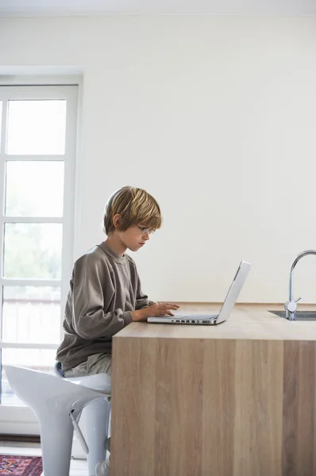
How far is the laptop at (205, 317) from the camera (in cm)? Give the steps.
Edge pixels: (151, 323), (250, 263)
True size: about 36.0 cm
Apparent size = sqrt((250 - 151)^2 + (323 - 263)^2) = 116 px
Focal length: about 530 px
Distance from the camera = focal length * true size / apparent size = 530 * 36.0 / 116 = 164.5 cm
